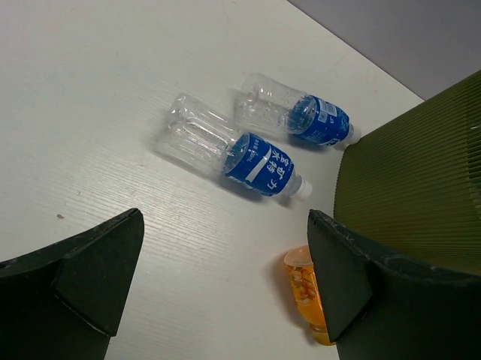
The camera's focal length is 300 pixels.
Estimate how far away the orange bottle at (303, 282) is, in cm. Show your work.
Actual size ≈ 12.1 cm
Edges: (295, 249), (319, 343)
Apparent size = √((319 − 295)² + (343 − 249)²) = 97 px
Distance from the camera = focal length × actual size ÷ apparent size = 300 × 12.1 ÷ 97 = 37.4 cm
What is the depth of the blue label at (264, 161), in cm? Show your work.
Actual size ≈ 5.8 cm
Edges: (250, 187), (274, 146)
Apparent size = √((274 − 250)² + (187 − 146)²) = 48 px
Distance from the camera = focal length × actual size ÷ apparent size = 300 × 5.8 ÷ 48 = 36.2 cm
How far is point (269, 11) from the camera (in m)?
0.502
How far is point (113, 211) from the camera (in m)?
0.323
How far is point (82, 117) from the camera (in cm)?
33.3
